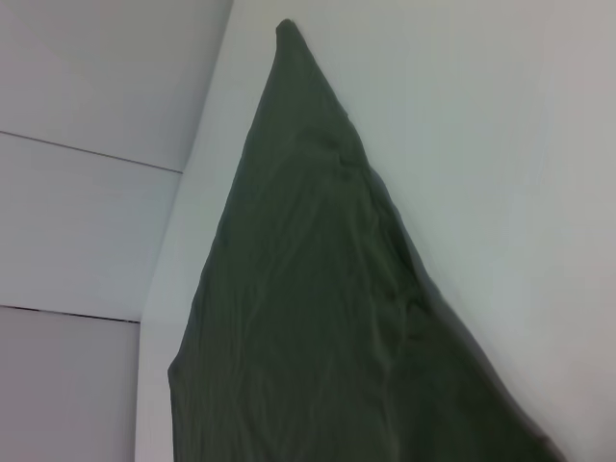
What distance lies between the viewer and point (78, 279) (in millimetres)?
1163

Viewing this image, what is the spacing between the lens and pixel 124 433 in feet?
3.53

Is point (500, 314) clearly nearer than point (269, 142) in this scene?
Yes

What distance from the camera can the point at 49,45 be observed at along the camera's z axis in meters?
0.88

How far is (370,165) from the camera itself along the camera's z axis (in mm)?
367

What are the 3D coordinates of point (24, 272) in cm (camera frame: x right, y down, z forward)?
(-55.4, 7.6, 112.8)

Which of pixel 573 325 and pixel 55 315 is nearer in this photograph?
pixel 573 325

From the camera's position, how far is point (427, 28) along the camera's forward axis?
1.070 feet

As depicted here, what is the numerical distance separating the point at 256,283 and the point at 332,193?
16.8 centimetres

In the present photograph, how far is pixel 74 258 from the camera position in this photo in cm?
113.1

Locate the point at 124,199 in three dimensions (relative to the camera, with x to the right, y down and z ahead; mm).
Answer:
(-347, -61, 1077)

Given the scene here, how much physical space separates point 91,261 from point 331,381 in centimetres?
90.6

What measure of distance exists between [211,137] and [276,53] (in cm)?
31.3

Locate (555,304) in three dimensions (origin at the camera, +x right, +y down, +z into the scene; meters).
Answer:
(0.086, 0.025, 0.209)

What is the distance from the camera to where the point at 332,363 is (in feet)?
1.18

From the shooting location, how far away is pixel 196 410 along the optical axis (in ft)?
2.16

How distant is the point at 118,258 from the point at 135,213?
0.11 metres

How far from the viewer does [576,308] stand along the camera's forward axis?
0.657 ft

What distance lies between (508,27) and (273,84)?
35.9 centimetres

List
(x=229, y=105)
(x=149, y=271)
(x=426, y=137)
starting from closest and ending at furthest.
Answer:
(x=426, y=137) → (x=229, y=105) → (x=149, y=271)

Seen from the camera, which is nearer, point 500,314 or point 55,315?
point 500,314

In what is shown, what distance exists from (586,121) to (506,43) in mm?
67

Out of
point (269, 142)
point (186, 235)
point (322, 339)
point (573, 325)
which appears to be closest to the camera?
point (573, 325)
